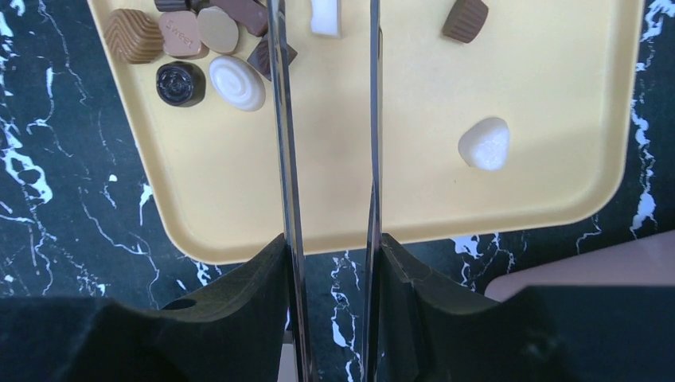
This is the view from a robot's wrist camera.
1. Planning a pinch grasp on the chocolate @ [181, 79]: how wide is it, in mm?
28 mm
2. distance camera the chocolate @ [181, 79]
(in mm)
208 mm
